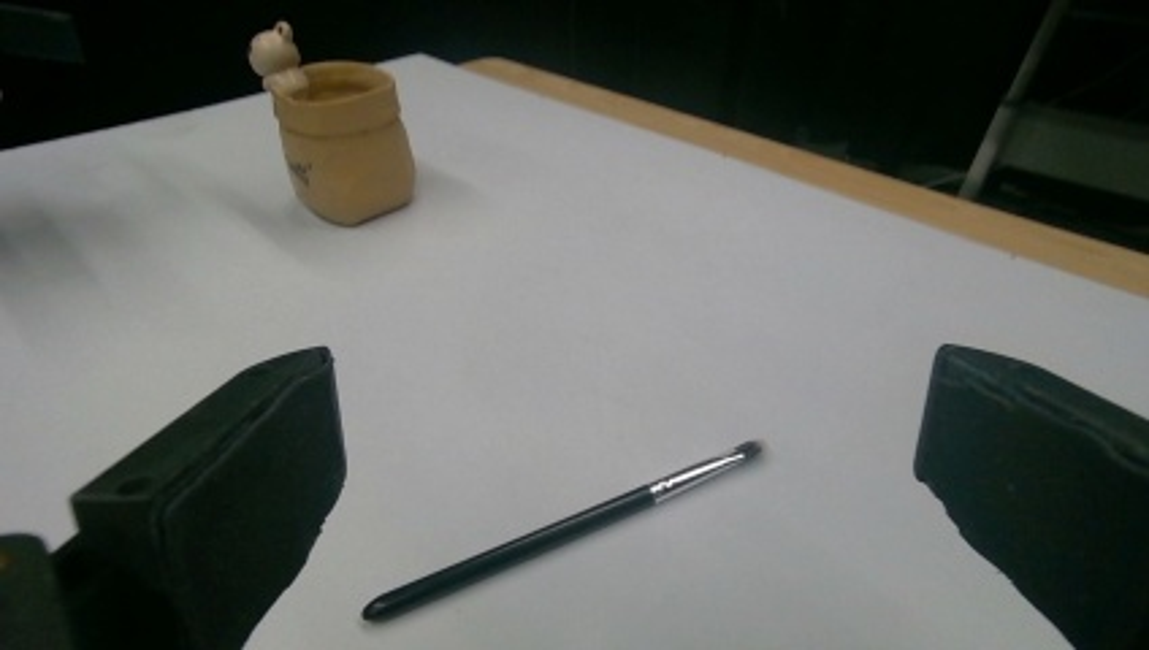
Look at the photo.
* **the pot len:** 0.104 m
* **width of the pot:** 0.072 m
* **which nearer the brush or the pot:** The brush
